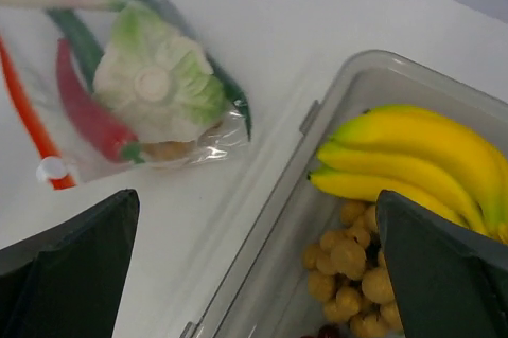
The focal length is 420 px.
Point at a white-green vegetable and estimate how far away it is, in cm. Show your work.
Location: (156, 83)
Edge pixels: (111, 37), (207, 128)
Span in pixels = sqrt((207 - 111)**2 + (128 - 37)**2) = 132 px
True span ~ 12.0 cm
Distance = focal length * true span / span in pixels = 420 * 12.0 / 132 = 38.2 cm
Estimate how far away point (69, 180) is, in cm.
24.6
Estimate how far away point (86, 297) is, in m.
0.10
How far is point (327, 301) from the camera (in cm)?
37.2
